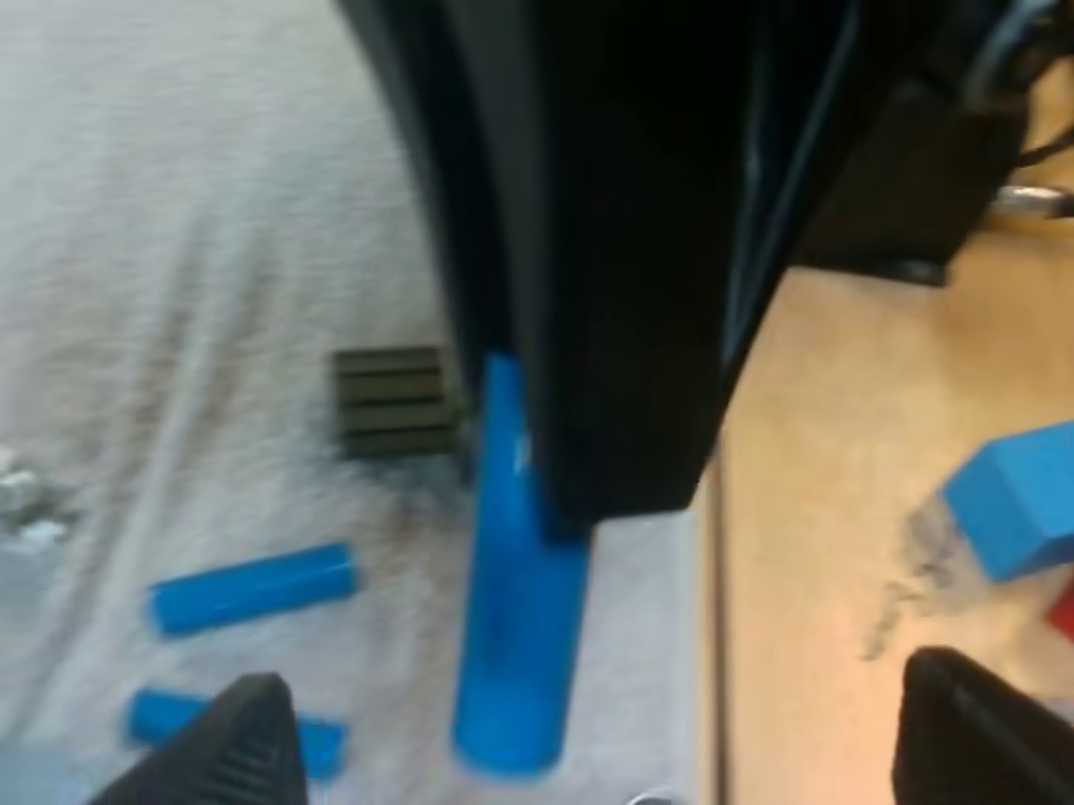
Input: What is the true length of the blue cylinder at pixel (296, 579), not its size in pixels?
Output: 0.062 m
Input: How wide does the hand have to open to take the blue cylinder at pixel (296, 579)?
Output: 0.017 m
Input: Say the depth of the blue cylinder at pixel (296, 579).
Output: 0.332 m
